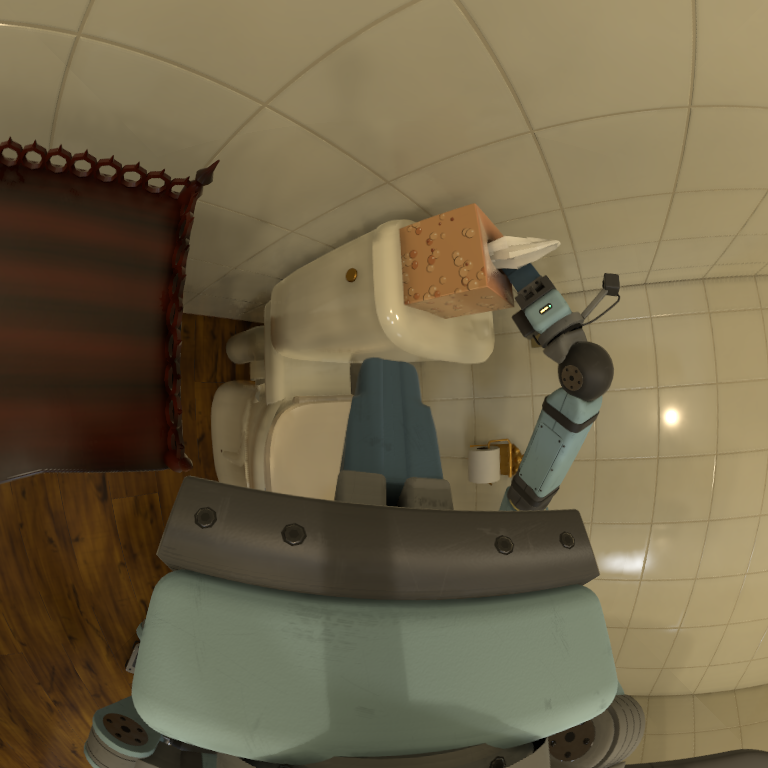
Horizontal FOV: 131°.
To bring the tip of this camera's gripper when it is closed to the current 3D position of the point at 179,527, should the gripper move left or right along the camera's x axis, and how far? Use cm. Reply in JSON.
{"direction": "left", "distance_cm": 3.8}

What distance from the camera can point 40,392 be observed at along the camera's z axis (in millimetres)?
133

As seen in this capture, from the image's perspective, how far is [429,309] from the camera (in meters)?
0.459

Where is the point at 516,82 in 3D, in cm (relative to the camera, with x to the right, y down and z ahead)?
(12.2, -27.9, 20.4)

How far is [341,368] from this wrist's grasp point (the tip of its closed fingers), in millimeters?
741

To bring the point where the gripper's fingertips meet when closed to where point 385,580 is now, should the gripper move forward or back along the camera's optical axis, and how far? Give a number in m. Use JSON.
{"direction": "back", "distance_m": 0.078}

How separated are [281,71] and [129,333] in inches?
9.87

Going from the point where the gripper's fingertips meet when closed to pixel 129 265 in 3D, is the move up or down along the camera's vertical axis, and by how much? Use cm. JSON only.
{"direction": "up", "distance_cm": 9.2}

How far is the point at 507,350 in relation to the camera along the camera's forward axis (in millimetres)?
1005

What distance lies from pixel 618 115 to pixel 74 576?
4.501 feet

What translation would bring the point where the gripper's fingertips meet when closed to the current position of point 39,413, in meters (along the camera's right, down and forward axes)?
(-0.217, 0.013, 0.001)

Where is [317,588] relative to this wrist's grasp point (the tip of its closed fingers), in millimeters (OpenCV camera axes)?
(-10, 30, -81)

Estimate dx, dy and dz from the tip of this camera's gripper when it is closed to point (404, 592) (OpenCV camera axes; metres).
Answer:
(0.005, 0.032, -0.079)

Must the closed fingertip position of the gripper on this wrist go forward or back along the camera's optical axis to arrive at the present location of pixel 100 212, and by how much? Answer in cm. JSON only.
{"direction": "forward", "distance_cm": 3.0}

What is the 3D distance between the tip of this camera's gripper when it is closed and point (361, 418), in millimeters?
39

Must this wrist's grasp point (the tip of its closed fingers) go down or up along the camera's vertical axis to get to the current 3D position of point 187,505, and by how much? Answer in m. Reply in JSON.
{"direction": "down", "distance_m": 0.019}

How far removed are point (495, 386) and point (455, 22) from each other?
38.46 inches

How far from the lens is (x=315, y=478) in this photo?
0.707 meters

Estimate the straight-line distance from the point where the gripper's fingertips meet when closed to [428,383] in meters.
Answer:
1.058

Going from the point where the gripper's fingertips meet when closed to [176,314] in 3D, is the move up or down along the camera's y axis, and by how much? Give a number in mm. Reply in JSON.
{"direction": "up", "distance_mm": 53}
